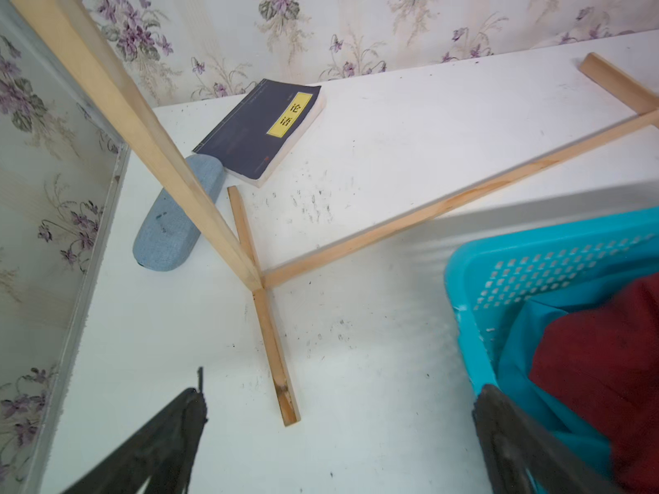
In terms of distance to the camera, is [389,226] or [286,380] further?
[389,226]

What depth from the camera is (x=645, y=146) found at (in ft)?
1.180

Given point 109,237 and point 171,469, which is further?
point 109,237

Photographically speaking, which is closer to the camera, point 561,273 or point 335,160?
point 561,273

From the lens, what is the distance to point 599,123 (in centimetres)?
38.5

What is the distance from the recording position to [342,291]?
1.029ft

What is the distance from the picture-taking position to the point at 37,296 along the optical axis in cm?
35.2

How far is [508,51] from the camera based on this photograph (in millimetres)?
509

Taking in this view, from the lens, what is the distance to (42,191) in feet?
1.240

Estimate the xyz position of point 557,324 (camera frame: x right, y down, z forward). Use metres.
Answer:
(0.183, 0.058, 0.215)

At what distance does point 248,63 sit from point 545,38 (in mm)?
547

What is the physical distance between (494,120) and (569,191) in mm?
144

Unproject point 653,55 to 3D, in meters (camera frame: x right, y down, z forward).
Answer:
(0.544, -0.301, 0.438)

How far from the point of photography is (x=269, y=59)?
18.70 inches

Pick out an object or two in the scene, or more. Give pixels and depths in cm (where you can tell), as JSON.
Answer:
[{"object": "grey-blue case", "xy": [176, 214]}, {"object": "dark book", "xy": [261, 128], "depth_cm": 43.0}]

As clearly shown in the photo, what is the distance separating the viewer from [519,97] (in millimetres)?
423

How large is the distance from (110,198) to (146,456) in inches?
20.55

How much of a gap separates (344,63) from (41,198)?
48.7 centimetres
